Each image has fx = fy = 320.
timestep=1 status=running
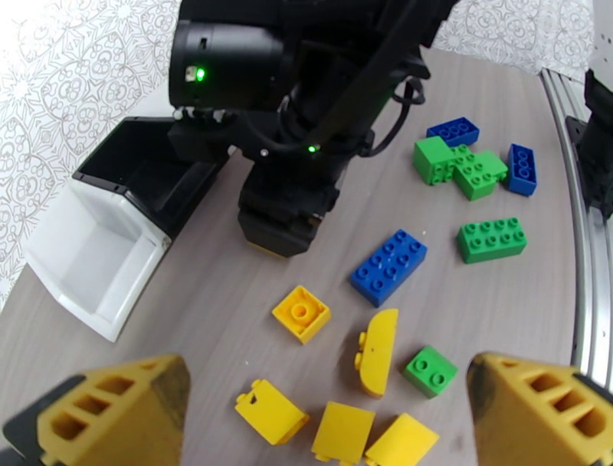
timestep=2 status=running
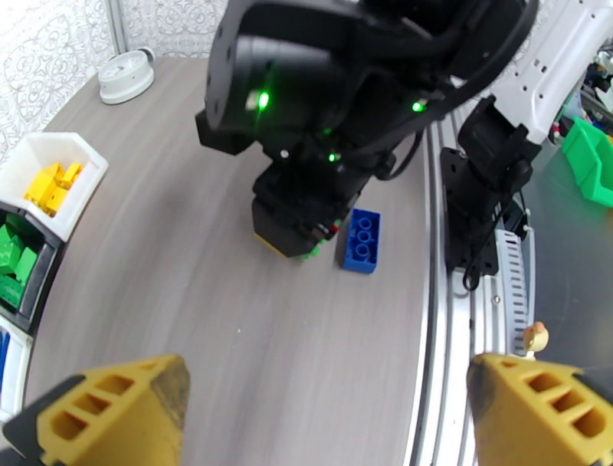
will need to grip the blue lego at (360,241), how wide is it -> 3.3 centimetres.
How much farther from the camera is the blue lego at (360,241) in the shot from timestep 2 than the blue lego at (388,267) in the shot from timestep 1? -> 6.6 centimetres.
